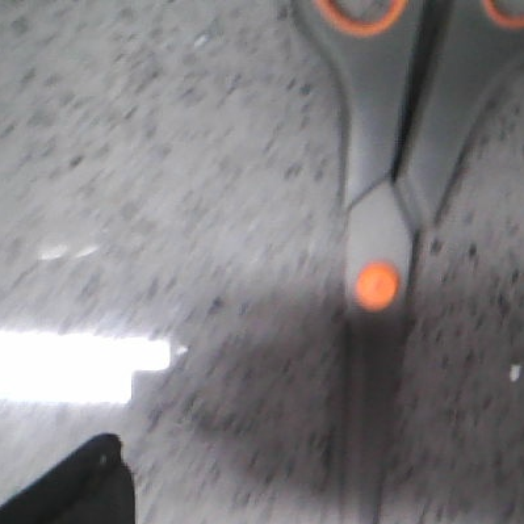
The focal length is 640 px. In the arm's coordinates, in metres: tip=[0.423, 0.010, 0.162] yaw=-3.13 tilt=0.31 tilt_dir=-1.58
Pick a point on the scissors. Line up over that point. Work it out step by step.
Scissors: at (419, 68)
Where the gripper would land: (340, 422)
Gap right in the picture: about 0.020 m
Gap up in the picture: about 0.083 m
Picture right, in the arm's axes = (cos(yaw), sin(yaw)) = (cos(-3.13), sin(-3.13)) = (-1.000, -0.012)
Picture up, in the arm's axes = (-sin(yaw), cos(yaw)) = (0.012, -1.000)
Move = gap right * picture right + gap up * picture up = 0.020 * (-1.000, -0.012) + 0.083 * (0.012, -1.000) = (-0.019, -0.083) m
Target = tip + move = (0.423, 0.010) + (-0.019, -0.083) = (0.404, -0.073) m
Distance to move = sqrt((-0.019)^2 + (-0.083)^2) = 0.085 m
Lined up already (within 0.02 m)? 0.085 >= 0.02, so no
